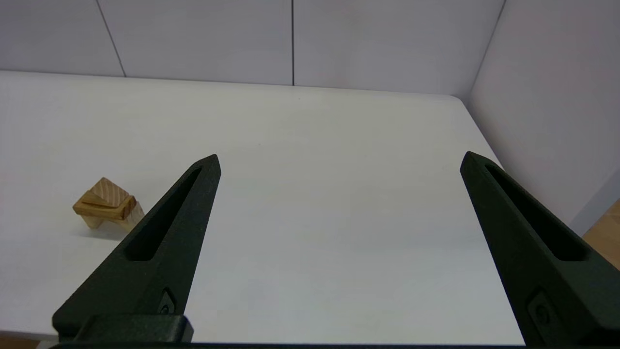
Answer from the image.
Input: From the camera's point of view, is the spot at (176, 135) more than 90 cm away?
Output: No
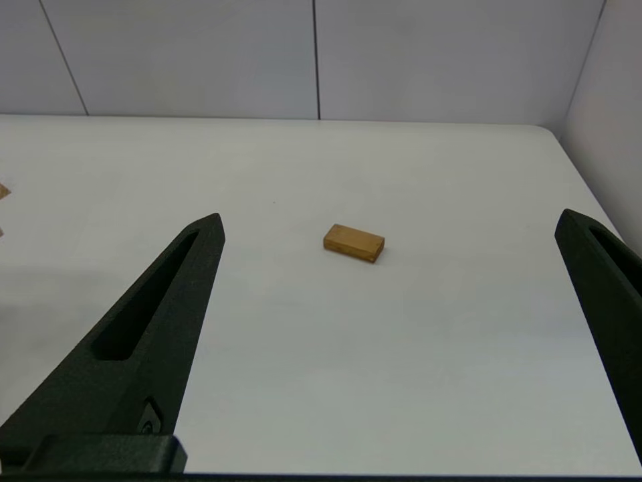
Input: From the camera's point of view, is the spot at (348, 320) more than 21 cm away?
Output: Yes
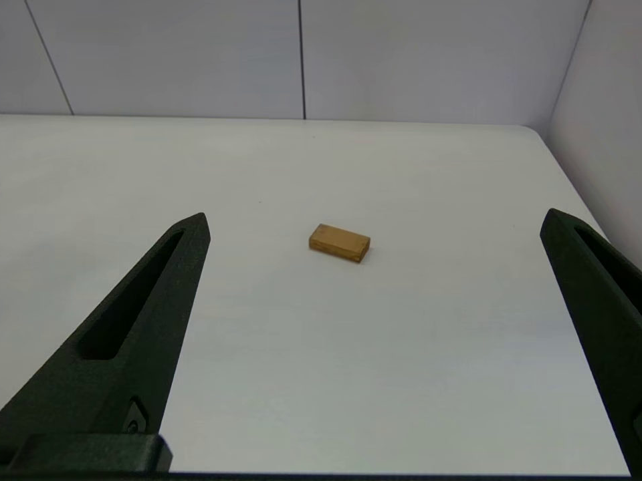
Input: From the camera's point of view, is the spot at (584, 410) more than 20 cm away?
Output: Yes
